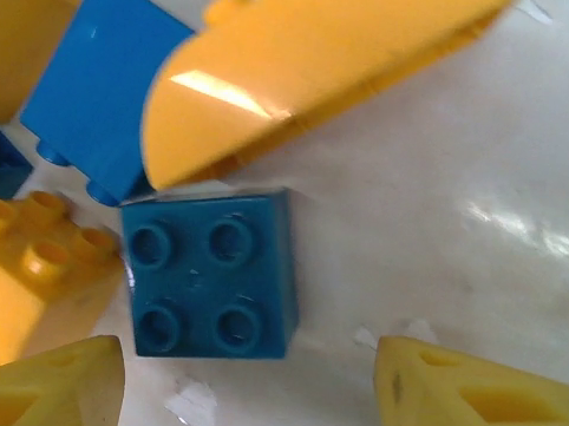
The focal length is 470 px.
- Compute the x-y correction (tool frame, no approach) needed to point the gripper at the blue four-stud lego at pixel (211, 274).
- 0.3 inches to the left, 0.7 inches up.
- Give me the depth of the blue four-stud lego at pixel (211, 274).
- Around 3.5 inches.
- How far to the left or right of where the gripper is pointing is the curved yellow lego at pixel (329, 38)?
- 0.5 inches to the right.
